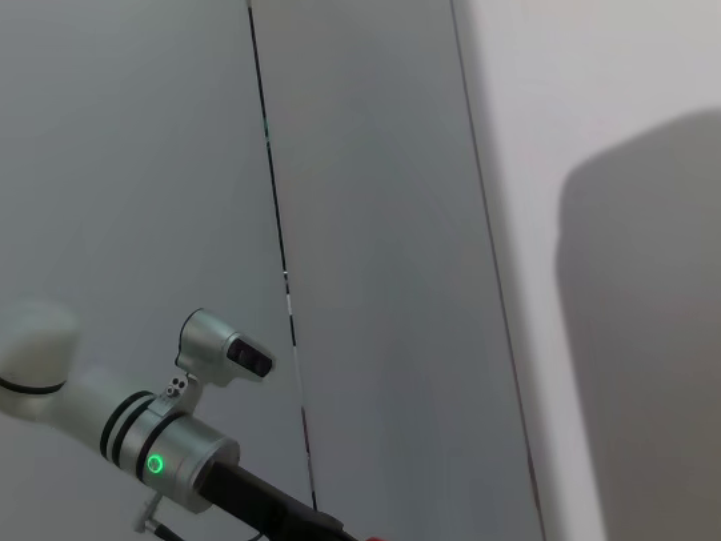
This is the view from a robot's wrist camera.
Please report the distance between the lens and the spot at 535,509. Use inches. 30.1
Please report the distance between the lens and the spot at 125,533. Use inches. 37.7
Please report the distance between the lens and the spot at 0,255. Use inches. 37.2
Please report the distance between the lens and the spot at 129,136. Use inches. 41.4
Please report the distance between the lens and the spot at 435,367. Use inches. 34.5
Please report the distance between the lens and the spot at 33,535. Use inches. 35.8
